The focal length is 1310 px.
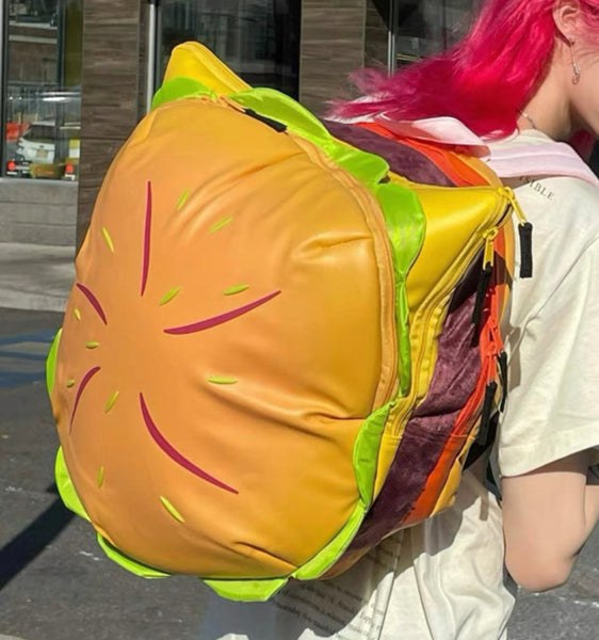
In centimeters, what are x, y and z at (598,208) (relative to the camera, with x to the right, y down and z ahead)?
(37, -14, 161)

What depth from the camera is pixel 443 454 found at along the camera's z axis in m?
1.51

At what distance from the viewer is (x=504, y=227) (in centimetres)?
150

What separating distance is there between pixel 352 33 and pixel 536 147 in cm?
985

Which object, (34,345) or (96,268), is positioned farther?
(34,345)

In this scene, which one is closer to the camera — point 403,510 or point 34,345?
point 403,510

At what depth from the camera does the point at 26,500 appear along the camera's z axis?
575 centimetres

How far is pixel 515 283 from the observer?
1570 millimetres

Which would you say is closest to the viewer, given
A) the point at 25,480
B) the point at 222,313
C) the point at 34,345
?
the point at 222,313

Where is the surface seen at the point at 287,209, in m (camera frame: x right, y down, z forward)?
(-0.01, -0.12, 1.43)

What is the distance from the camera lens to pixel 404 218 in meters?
1.44

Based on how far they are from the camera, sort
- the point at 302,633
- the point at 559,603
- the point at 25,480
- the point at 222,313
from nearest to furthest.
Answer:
the point at 222,313
the point at 302,633
the point at 559,603
the point at 25,480

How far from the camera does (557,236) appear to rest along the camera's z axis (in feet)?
5.19

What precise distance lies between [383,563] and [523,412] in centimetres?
28

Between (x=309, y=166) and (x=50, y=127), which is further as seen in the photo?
(x=50, y=127)

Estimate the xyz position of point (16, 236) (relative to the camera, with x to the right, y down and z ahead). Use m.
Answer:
(-3.32, -0.98, 15.41)

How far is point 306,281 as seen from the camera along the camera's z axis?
1.41 metres

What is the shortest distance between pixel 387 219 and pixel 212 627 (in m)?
0.74

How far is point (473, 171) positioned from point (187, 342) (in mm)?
422

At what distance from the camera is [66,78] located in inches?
607

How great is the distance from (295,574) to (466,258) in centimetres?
41

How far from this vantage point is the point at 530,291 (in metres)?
1.58

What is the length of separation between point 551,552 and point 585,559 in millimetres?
3668
